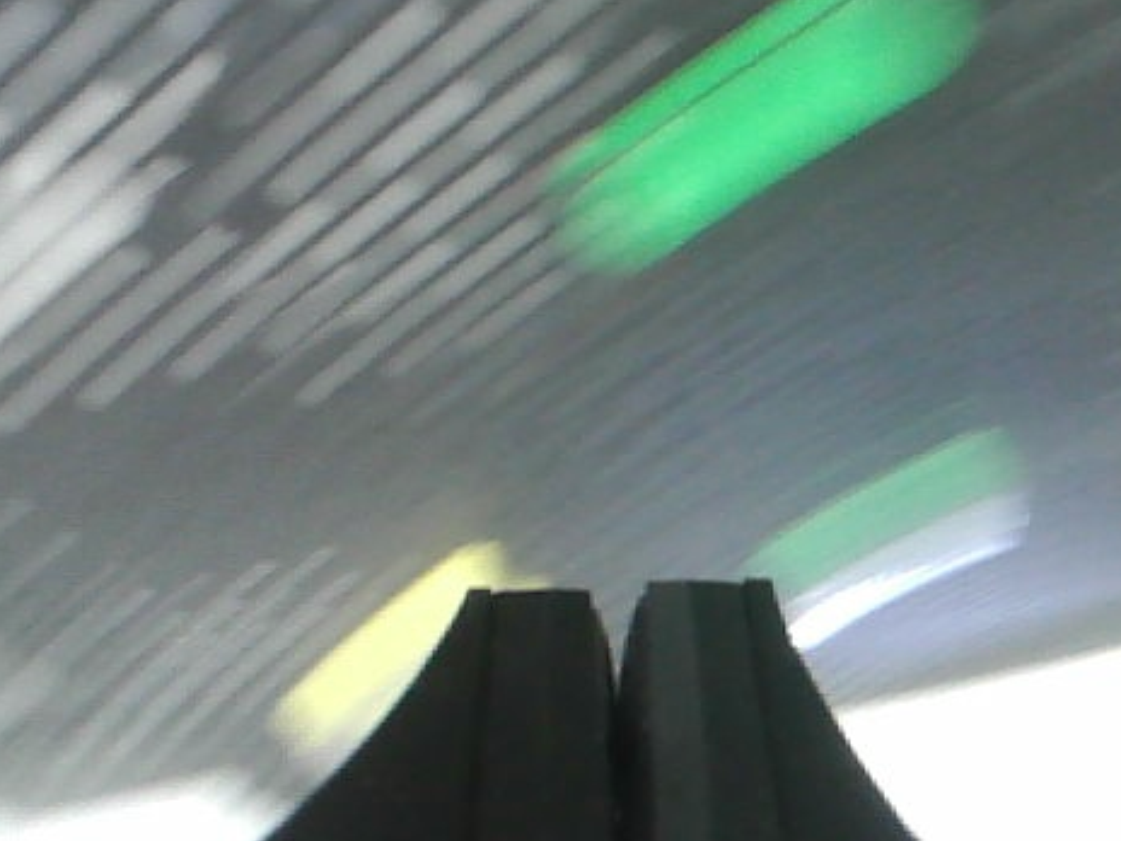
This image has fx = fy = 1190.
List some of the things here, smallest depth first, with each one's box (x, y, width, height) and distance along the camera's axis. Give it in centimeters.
1. green and white object: [747, 430, 282, 220], 33.6 cm
2. yellow block: [271, 541, 277, 213], 37.2 cm

